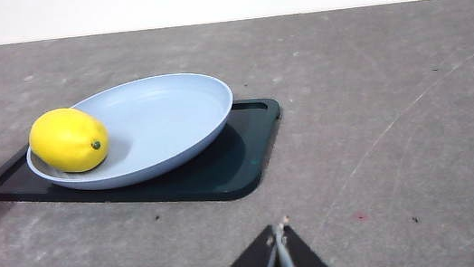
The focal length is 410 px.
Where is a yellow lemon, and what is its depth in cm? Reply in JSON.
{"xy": [68, 139], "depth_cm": 35.2}
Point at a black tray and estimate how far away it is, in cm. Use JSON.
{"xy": [239, 163], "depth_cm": 36.6}
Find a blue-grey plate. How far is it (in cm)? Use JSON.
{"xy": [163, 118], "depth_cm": 44.6}
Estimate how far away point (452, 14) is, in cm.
62.1
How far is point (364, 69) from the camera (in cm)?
50.5
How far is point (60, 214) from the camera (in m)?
0.349
